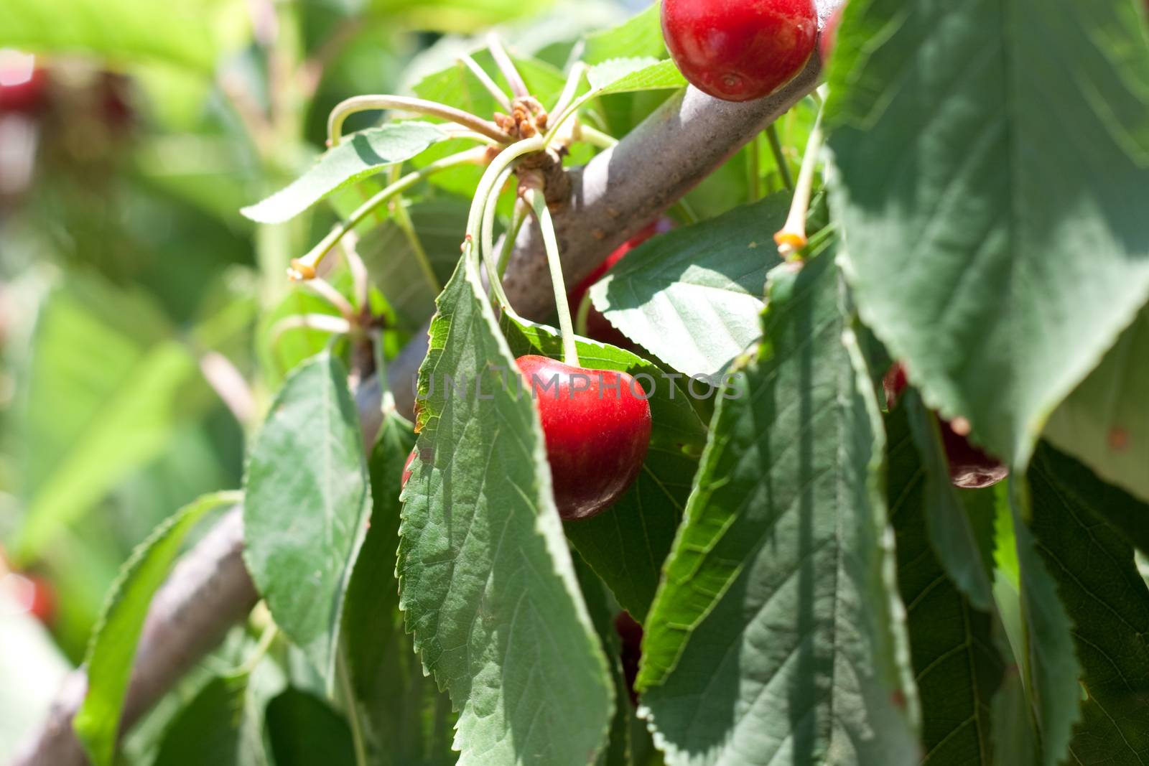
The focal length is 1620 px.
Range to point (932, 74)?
around 0.185 m

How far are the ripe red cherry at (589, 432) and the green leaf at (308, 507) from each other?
around 0.062 m

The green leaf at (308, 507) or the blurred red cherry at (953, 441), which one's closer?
the blurred red cherry

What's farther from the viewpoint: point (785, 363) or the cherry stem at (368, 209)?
the cherry stem at (368, 209)

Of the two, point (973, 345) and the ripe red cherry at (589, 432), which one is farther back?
the ripe red cherry at (589, 432)

